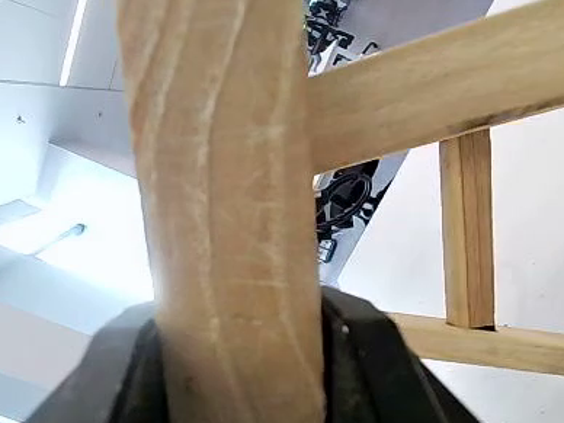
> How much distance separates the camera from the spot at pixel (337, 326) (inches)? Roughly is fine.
3
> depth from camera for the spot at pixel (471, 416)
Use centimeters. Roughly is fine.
6
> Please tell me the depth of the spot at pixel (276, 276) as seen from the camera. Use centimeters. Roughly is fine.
7
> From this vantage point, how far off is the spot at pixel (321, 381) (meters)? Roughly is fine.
0.07
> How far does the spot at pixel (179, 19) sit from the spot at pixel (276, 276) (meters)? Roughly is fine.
0.04
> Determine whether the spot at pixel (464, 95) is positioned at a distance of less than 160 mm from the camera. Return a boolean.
true
